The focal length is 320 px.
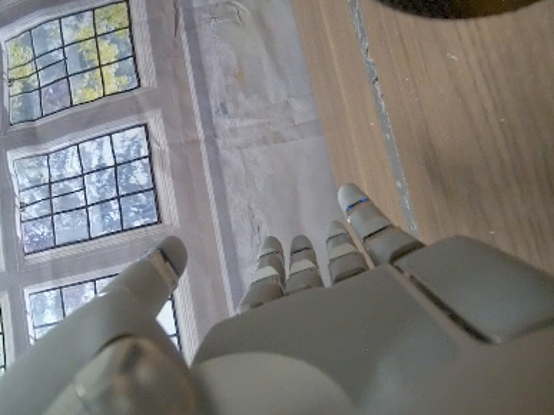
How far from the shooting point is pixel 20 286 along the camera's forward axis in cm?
55.6

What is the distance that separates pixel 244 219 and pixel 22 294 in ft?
1.436

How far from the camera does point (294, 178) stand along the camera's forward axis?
0.550m

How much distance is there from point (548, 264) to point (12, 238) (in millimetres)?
750

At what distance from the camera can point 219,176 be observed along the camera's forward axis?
551 millimetres

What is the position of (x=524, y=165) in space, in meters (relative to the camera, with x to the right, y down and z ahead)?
(0.102, -0.016, 0.142)

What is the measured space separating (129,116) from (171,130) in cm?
8.5

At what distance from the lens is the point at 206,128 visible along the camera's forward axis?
56.1 centimetres

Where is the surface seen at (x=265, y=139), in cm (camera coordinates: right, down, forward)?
(-2.3, -10.9, 55.8)

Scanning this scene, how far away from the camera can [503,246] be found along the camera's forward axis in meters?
0.167

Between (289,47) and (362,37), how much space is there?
0.319 meters

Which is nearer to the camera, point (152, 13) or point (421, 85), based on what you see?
point (421, 85)

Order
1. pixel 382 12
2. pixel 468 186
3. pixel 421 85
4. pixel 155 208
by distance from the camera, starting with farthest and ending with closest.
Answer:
pixel 155 208 > pixel 382 12 > pixel 421 85 > pixel 468 186

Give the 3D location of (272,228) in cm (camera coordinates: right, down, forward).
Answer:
(-1.0, 3.2, 54.0)

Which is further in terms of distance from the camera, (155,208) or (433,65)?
(155,208)

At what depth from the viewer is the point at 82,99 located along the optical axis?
0.577 m

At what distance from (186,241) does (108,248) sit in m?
0.148

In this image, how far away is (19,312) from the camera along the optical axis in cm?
55.2

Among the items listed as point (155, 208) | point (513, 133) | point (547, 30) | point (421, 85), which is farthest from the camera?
point (155, 208)

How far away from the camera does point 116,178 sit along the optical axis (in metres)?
0.558

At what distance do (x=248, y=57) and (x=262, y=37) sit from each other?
0.042 m

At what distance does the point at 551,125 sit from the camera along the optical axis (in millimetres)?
126

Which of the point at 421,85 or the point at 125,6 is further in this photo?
the point at 125,6
